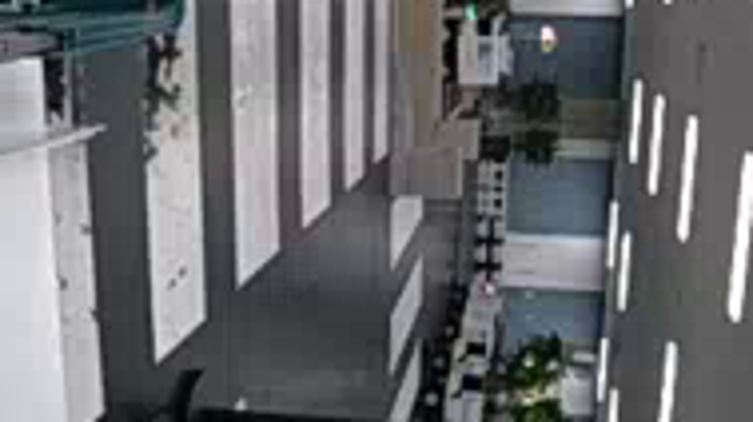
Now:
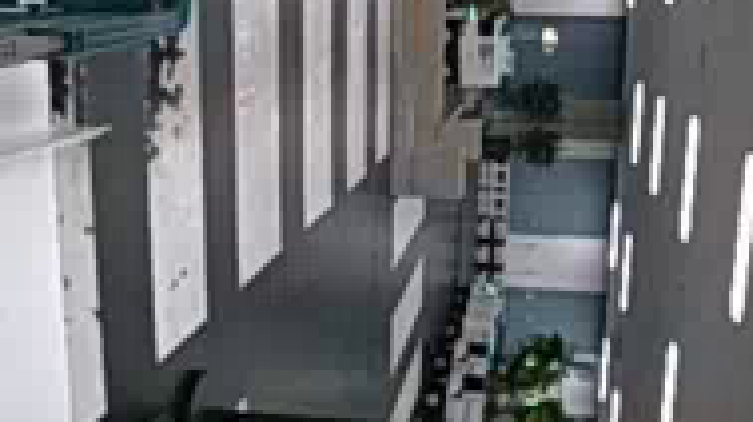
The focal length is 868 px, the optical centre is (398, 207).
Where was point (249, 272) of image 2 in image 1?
[247, 272]
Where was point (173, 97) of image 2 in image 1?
[170, 96]
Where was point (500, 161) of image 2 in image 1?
[498, 160]
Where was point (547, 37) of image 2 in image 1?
[546, 37]
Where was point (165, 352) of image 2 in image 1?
[163, 351]
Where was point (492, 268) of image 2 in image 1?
[490, 268]
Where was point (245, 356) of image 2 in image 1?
[243, 355]
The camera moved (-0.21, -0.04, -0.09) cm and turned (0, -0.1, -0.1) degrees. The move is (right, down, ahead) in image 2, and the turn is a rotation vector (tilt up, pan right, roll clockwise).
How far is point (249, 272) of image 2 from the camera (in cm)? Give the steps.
Match in image 1: (247, 272)
Lens distortion: small
With the camera's turn undone = (247, 272) rotated by (0, 0.1, 0.1) degrees = (248, 272)
Shift in x = 248 - 249 = -1 px, too small to triangulate
Depth by eye ≈ 338.4 cm
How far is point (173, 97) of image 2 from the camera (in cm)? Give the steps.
Match in image 1: (170, 96)
Lens distortion: small
With the camera's turn undone = (170, 96) rotated by (0, 0.1, 0.1) degrees = (172, 96)
Shift in x = 172 - 173 = -1 px, too small to triangulate
Depth by eye ≈ 259.6 cm
